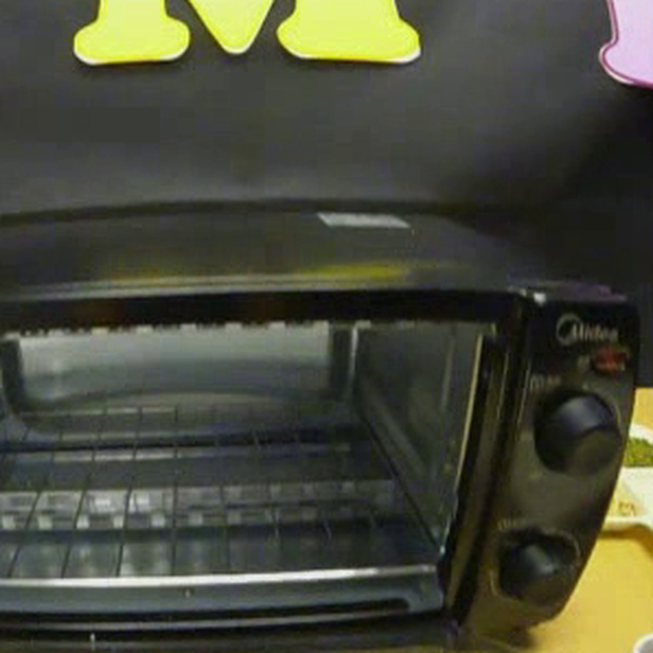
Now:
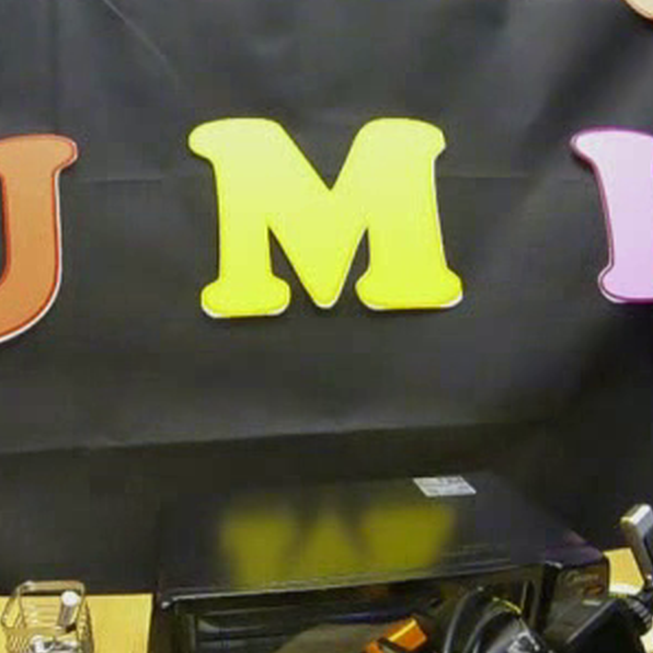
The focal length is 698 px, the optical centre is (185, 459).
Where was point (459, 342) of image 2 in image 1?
[414, 107]
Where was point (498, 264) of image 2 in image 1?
[467, 24]
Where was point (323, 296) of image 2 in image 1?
[233, 40]
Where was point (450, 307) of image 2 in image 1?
[403, 64]
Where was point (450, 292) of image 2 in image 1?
[403, 46]
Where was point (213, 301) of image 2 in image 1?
[89, 45]
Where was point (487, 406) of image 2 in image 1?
[450, 183]
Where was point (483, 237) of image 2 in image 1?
out of view
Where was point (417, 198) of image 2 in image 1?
out of view
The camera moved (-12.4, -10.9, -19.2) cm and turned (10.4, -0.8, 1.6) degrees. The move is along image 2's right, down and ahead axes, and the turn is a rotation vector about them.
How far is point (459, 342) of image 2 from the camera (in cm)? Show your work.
Match in image 1: (414, 107)
Lens distortion: too large to triangulate
Depth ≈ 79.2 cm
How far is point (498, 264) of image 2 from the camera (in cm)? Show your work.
Match in image 1: (467, 24)
Lens distortion: too large to triangulate
Depth ≈ 77.8 cm
